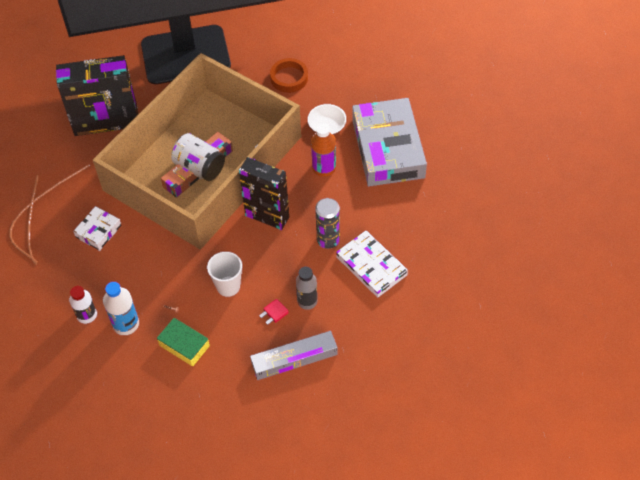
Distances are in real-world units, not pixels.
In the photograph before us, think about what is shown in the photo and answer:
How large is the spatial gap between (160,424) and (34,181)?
726 millimetres

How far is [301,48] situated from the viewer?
275.6 cm

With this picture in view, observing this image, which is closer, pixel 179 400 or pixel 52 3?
pixel 179 400

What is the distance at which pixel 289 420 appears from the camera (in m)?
2.184

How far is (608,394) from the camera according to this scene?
86.69 inches

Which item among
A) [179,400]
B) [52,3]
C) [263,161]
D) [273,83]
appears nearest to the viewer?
[179,400]

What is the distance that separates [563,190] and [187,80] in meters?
0.948

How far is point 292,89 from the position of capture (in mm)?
2664

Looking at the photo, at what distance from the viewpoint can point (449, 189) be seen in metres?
2.498

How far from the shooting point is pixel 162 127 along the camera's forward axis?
2.588 metres

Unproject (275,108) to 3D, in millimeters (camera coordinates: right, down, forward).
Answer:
(-108, -319, 2549)

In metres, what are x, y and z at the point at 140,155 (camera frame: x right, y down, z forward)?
(-0.439, -0.206, 2.565)

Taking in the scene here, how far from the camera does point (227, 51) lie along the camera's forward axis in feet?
8.995

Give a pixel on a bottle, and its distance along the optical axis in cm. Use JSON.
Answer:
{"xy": [120, 309], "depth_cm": 221.2}

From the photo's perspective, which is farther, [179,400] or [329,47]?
[329,47]

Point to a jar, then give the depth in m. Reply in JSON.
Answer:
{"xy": [198, 157], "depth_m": 2.465}

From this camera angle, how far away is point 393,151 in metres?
2.493

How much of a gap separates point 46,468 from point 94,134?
2.849 ft

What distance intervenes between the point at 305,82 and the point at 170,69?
35.3cm
